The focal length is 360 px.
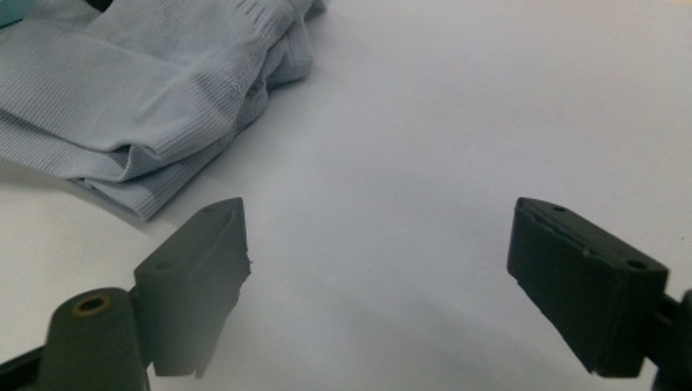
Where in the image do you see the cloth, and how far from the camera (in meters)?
[149, 83], 0.185 meters

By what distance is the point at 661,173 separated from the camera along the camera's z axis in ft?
0.564

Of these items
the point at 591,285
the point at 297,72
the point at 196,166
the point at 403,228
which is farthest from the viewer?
the point at 297,72

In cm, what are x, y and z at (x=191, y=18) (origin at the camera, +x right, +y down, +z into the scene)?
(-8.7, -10.0, 20.0)

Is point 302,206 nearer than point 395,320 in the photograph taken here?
No

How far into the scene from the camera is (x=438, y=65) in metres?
0.239

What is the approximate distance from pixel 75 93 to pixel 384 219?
181 millimetres

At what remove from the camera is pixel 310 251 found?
148mm

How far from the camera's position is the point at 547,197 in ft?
0.536

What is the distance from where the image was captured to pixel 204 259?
72 millimetres

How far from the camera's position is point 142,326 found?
0.066m

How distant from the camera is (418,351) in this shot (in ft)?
0.397

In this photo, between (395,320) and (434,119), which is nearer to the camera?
(395,320)

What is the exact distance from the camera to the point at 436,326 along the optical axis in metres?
0.126

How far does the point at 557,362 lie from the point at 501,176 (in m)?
0.085

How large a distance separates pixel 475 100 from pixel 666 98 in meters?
0.114

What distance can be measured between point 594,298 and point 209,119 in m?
0.156

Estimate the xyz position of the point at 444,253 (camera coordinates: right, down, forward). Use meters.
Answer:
(0.041, 0.024, 0.145)
